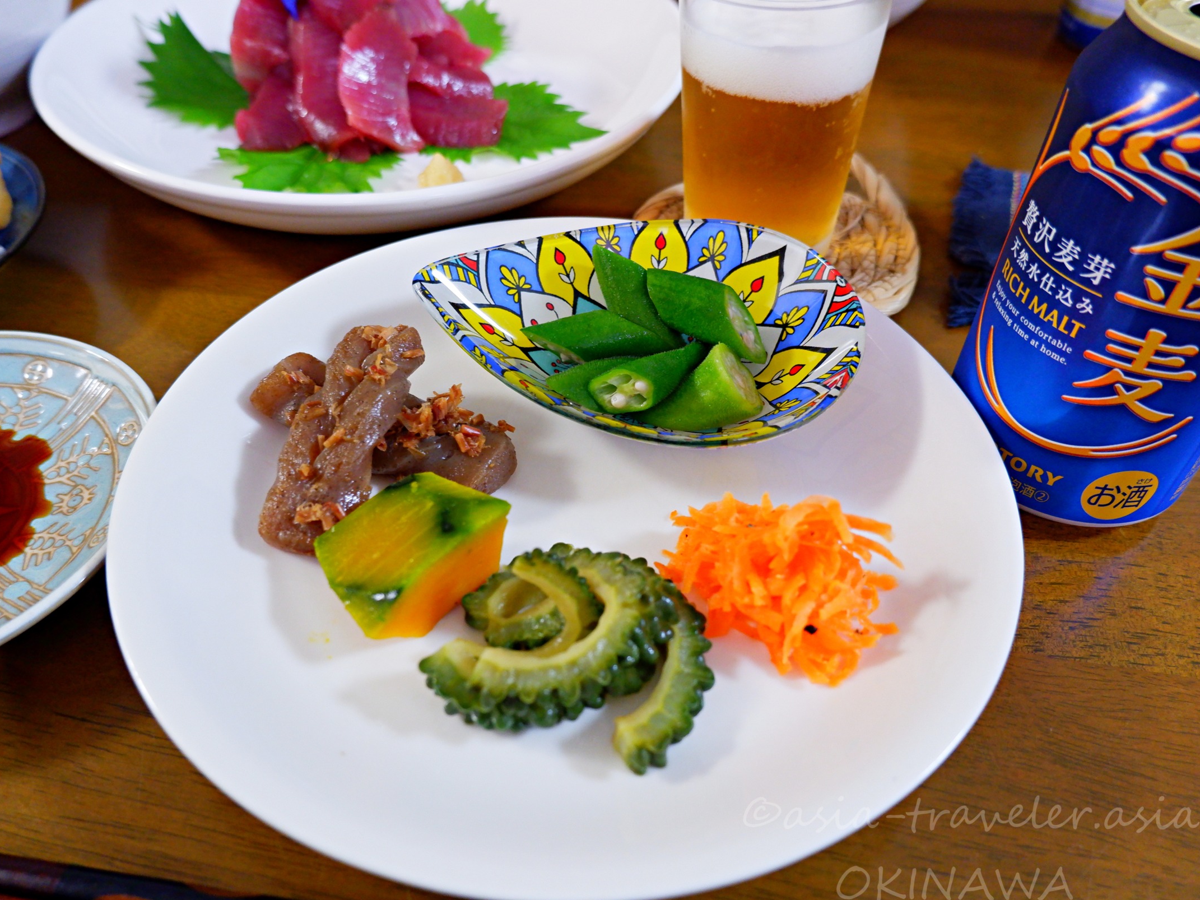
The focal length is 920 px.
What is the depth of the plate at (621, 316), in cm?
26.7
